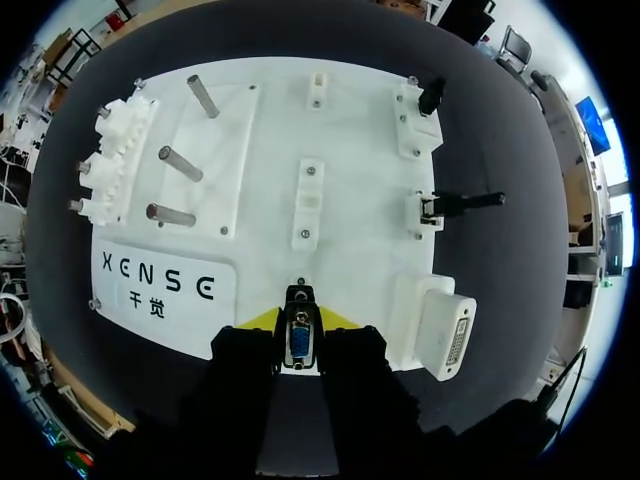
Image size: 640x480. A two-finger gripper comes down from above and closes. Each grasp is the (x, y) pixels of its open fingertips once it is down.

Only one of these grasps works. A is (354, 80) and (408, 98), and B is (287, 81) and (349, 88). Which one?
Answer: B

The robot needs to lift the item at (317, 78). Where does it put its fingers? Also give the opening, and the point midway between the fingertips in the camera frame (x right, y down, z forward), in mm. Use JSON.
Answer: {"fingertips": [[296, 88], [340, 96]], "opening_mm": 35, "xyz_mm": [8, -107, 134]}

